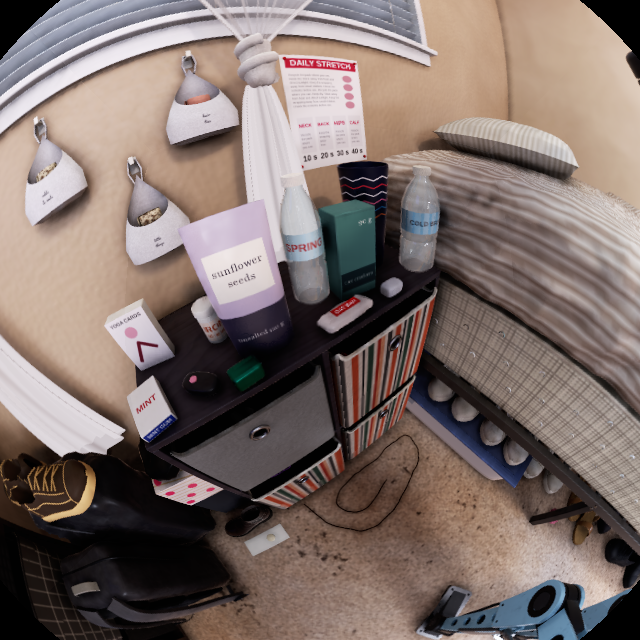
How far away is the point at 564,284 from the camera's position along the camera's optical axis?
0.248 metres

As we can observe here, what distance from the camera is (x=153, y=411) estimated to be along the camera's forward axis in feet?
0.877

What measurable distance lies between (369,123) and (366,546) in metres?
1.204

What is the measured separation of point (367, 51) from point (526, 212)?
21.73 inches

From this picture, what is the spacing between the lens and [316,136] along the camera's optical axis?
0.444 metres

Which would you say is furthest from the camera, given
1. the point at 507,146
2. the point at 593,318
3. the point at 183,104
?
the point at 507,146

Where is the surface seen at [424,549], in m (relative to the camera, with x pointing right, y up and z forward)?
(0.324, -0.712, 0.486)

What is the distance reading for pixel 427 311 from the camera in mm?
475

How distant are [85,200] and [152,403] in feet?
1.188

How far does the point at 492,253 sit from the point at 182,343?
22.07 inches

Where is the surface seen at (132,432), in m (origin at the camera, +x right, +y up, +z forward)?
(-0.552, -0.331, 0.532)

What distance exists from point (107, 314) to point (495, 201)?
75.0 cm

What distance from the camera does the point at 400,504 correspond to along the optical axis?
0.621 m

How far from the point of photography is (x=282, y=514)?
0.641 m

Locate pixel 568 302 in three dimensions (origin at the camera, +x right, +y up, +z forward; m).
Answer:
(0.391, 0.028, 0.250)

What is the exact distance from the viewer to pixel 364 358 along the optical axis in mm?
410

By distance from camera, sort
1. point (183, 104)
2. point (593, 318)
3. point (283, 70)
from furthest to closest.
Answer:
point (283, 70), point (183, 104), point (593, 318)

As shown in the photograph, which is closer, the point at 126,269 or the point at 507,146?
the point at 126,269

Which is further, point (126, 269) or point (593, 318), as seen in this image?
point (126, 269)

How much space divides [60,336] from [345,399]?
61.7cm

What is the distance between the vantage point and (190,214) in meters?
0.395

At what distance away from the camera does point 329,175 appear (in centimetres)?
52.0

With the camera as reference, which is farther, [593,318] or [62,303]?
[62,303]
